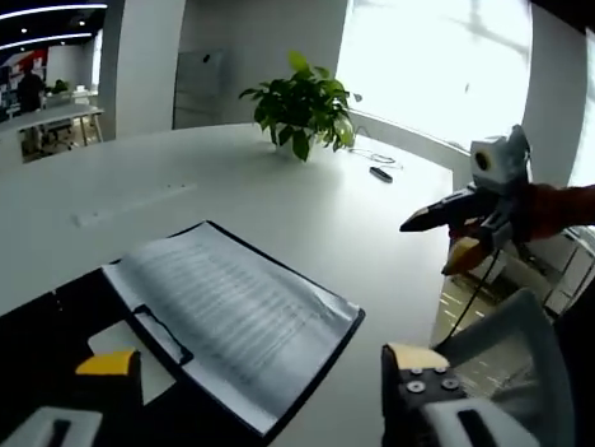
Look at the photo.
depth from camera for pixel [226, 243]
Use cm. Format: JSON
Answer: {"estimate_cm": 41.9}
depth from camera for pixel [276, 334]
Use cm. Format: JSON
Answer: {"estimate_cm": 28.2}
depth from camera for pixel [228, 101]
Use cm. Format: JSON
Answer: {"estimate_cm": 290.8}
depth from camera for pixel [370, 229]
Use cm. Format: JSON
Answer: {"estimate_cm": 57.6}
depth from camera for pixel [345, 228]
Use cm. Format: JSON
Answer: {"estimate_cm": 55.6}
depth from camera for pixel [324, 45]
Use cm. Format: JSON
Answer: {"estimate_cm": 219.6}
